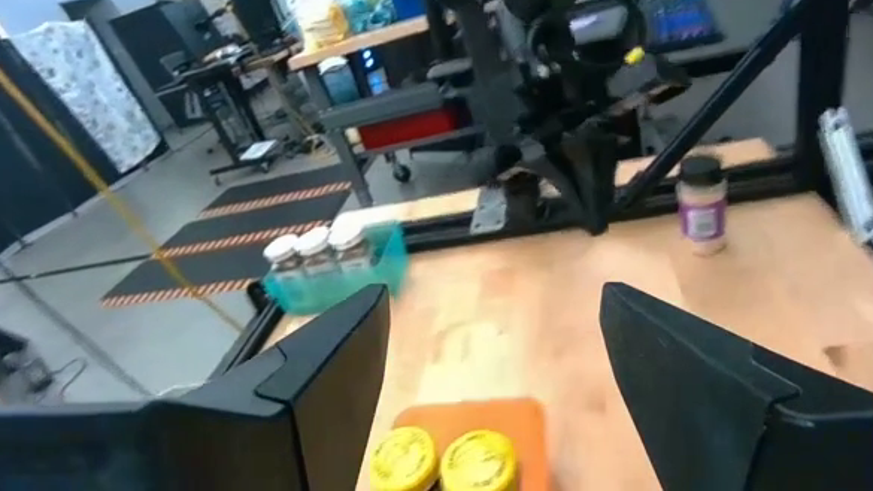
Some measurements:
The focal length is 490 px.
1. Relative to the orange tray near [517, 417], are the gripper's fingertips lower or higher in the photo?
The gripper's fingertips are higher in the photo.
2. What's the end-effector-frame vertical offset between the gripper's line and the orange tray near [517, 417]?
Jog 21.1cm down.
